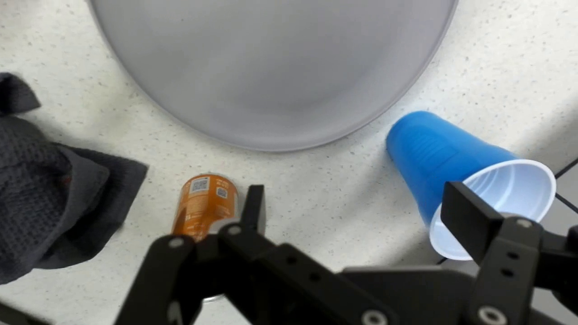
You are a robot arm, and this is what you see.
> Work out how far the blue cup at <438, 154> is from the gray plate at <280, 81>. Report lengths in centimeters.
14.0cm
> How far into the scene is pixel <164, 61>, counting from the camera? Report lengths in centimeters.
25.4cm
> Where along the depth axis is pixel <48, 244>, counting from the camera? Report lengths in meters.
0.238m
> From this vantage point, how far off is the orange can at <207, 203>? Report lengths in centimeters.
27.9cm
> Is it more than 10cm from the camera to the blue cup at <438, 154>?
yes
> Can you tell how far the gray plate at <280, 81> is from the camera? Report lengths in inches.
11.0in
